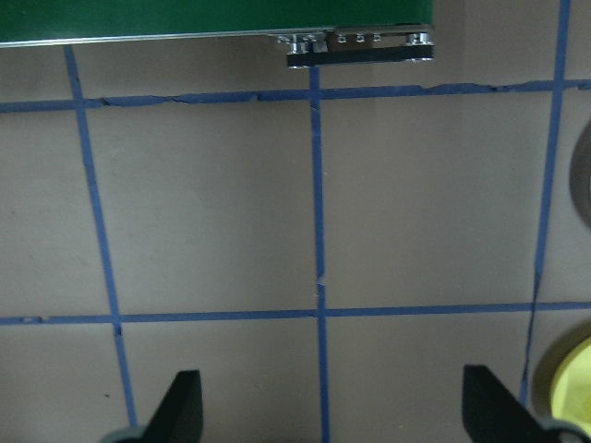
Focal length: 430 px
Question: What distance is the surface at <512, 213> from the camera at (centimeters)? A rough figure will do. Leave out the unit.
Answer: 46

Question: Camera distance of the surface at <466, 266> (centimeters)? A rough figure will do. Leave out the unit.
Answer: 47

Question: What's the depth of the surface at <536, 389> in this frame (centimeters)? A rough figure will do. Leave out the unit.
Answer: 51

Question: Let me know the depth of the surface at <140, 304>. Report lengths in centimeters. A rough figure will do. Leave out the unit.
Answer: 49

